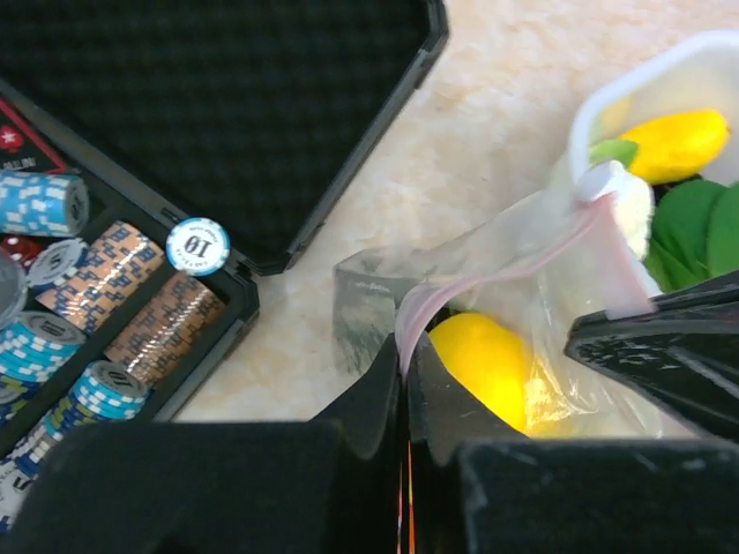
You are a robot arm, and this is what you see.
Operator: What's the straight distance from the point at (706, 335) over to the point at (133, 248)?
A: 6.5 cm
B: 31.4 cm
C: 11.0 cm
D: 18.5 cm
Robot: B
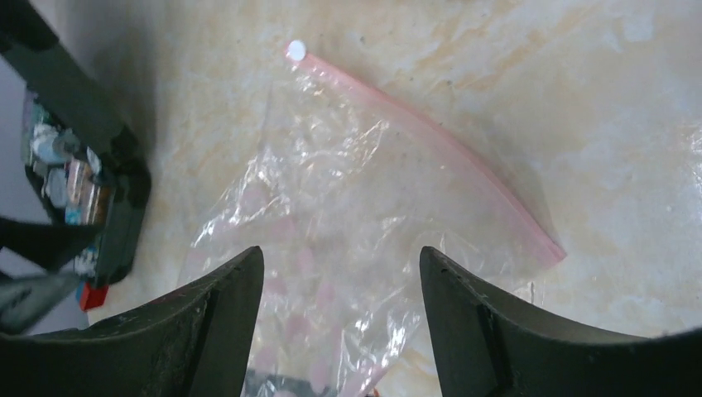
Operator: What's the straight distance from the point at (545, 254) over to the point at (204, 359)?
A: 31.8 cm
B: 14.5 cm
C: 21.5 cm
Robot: C
